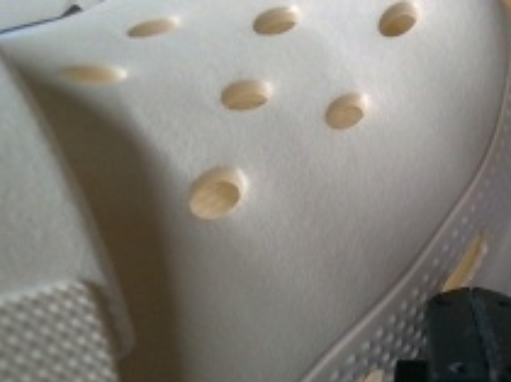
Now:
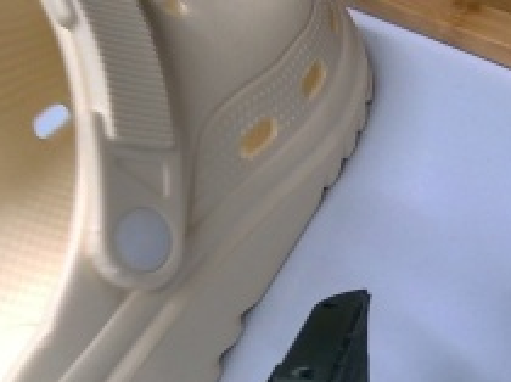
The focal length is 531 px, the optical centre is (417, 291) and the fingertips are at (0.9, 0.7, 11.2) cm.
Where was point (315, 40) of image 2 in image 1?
[487, 192]
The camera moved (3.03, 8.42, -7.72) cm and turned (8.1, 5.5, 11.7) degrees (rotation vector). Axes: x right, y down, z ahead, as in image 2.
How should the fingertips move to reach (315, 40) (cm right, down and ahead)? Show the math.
In image 1: (487, 192)
Lens distortion: small
Without the rotation = (487, 192) rotated by (-8.1, -5.5, -11.7) degrees = (422, 261)
Shift in y = 261 - 40 = 221 px
Pixels from centre = 261 - 291 = -30 px
Depth = (focal length × move down - pixels from centre × move ahead) / shift = (531 × 8.42 - (-30) × (-7.72)) / 221 = (4471.02 - 231.6) / 221 = 4239.42 / 221 = 19.2 cm
Right of the camera = (x - centre x) × depth / focal length = (315 - 417) × 19.2 / 531 = -3.7 cm
Down from the camera = (y - centre y) × depth / focal length = (40 - 291) × 19.2 / 531 = -9.1 cm
From the fingertips = (right, down, depth) - fingertips = (-3.7, -9.1, 19.2) - (0.9, 0.7, 11.2) = (-4.6, -9.8, 8.0) cm
Is that point where the fingertips would close? no
